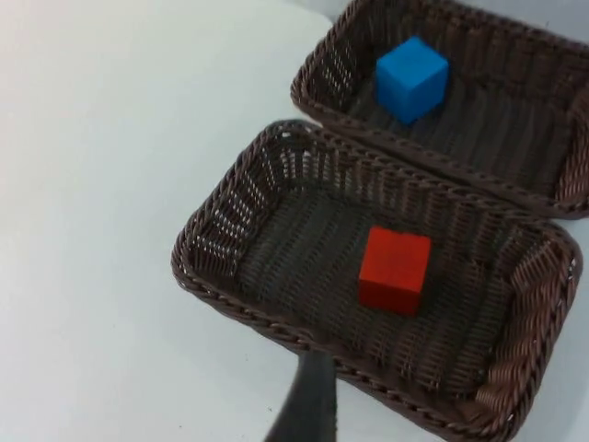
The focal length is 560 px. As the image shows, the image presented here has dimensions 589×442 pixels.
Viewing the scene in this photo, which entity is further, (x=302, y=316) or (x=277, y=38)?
(x=277, y=38)

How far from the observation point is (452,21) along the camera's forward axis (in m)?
0.567

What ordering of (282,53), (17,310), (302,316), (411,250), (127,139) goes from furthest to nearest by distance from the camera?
(282,53) > (127,139) > (17,310) > (302,316) > (411,250)

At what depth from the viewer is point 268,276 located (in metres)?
0.496

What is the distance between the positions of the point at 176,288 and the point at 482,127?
335 mm

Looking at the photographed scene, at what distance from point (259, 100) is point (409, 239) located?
0.865ft

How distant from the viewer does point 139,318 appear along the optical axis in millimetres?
503

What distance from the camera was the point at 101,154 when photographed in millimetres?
600

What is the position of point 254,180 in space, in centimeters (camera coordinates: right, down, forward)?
(-3.5, -5.2, 51.0)

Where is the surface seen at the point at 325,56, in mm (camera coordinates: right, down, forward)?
(31, -174, 544)

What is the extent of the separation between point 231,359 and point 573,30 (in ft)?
1.429

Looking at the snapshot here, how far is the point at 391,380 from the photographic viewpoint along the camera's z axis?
1.363ft

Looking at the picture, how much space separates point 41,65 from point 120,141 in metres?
0.163

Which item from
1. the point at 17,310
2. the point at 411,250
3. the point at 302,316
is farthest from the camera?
the point at 17,310

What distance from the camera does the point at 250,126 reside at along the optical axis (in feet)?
1.978

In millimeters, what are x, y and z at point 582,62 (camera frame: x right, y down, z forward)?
(268, -163, 526)

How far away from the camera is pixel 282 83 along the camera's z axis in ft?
2.067

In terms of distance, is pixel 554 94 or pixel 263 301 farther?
pixel 554 94

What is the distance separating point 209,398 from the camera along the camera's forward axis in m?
0.463

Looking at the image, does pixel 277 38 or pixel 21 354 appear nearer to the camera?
pixel 21 354

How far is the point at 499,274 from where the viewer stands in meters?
0.483

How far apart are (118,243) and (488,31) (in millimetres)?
415

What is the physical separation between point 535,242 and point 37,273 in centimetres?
44.3
